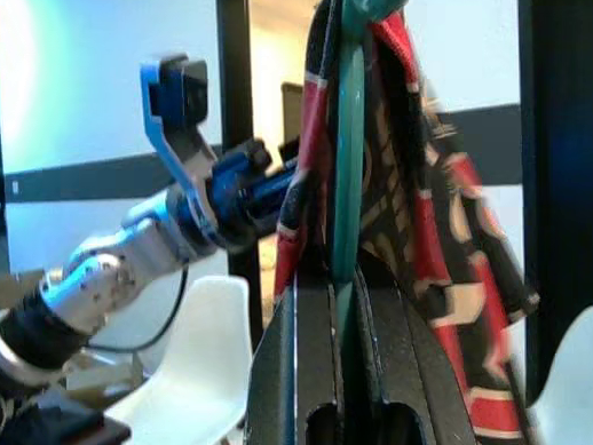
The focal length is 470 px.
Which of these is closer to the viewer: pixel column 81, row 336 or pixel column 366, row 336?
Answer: Pixel column 366, row 336
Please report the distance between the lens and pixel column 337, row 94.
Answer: Approximately 81 millimetres
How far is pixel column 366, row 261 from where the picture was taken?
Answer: Approximately 87 millimetres
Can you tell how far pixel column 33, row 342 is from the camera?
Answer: Approximately 352 millimetres
